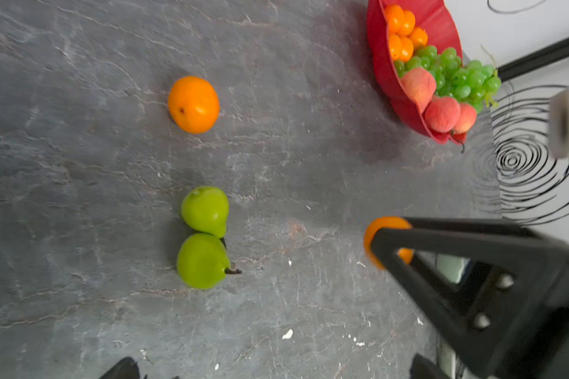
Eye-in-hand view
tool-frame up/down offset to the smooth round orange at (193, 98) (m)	up by 0.061
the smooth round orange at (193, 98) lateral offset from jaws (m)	left by 0.049
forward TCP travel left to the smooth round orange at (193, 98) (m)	0.129
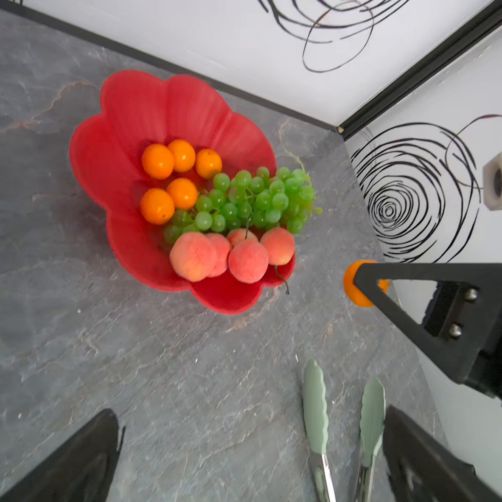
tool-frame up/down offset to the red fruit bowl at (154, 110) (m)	up by 0.083
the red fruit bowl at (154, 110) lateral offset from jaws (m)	left by 0.101
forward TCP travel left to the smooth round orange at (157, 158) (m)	0.245
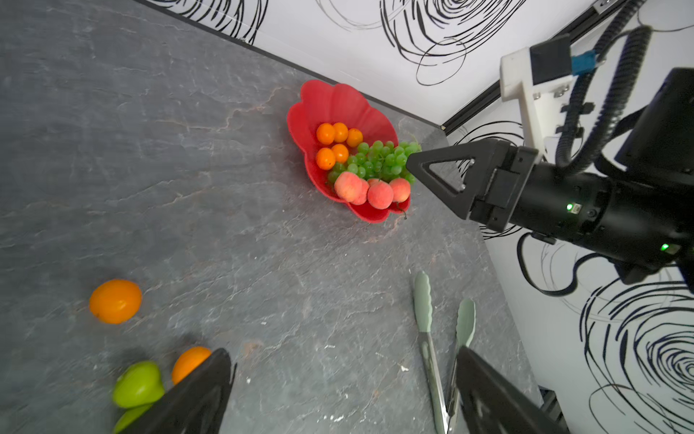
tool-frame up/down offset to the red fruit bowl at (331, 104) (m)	up by 0.065
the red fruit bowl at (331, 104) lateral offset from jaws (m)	left by 0.019
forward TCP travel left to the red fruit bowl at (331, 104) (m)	0.418
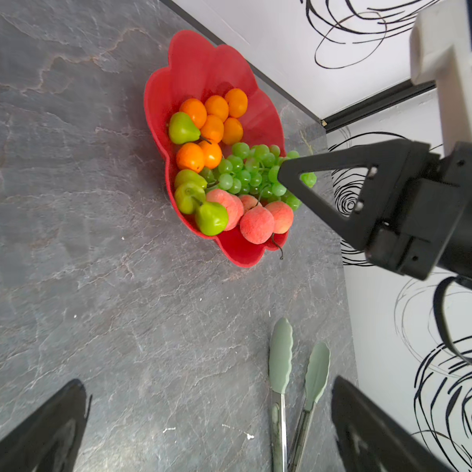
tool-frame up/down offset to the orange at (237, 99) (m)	up by 0.086
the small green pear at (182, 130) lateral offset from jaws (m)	left by 0.026
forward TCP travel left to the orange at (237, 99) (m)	0.322
